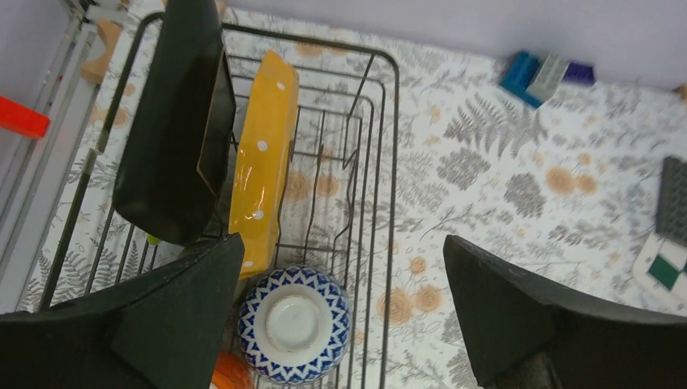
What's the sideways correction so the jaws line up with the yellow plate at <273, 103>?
left by 1.8 in
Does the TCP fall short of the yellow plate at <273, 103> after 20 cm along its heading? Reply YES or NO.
NO
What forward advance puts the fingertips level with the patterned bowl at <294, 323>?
1.1 in
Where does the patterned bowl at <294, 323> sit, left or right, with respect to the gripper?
left
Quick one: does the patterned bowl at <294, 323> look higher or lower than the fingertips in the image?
lower
